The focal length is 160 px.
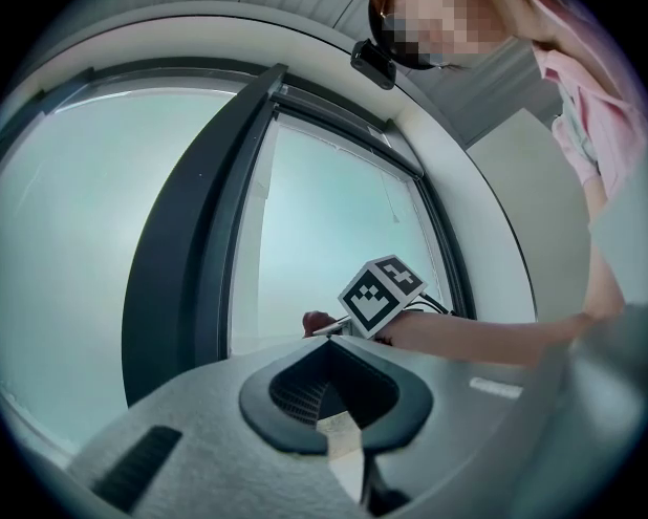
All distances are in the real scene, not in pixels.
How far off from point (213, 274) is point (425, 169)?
117.4cm

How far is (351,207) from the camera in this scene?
0.500 metres

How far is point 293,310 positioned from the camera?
30.2 centimetres

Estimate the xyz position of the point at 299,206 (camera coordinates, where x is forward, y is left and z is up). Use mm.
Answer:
(404, 65, 142)

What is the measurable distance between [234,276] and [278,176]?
303mm

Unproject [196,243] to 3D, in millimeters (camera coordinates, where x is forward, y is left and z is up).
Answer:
(173, 165, 21)

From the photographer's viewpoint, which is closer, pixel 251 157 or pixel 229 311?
pixel 229 311

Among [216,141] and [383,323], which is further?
[216,141]

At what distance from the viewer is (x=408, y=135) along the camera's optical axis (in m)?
0.953

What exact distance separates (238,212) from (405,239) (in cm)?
58.0

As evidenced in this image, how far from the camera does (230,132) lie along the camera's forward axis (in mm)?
250

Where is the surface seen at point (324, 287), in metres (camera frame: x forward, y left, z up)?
(0.352, -0.001, -0.064)

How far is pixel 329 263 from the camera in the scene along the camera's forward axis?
0.382 metres

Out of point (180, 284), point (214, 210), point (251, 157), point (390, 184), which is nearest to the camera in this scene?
point (180, 284)

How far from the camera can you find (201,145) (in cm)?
21.1

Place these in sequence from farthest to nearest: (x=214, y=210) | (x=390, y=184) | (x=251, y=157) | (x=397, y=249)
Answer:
(x=390, y=184), (x=397, y=249), (x=251, y=157), (x=214, y=210)

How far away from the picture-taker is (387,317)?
158mm

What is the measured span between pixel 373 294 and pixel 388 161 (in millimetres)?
733

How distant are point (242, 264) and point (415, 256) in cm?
60.3

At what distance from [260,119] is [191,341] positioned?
498 mm

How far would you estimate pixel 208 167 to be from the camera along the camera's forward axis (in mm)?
205

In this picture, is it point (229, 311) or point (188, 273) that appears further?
point (229, 311)

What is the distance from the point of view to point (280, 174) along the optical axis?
0.414m
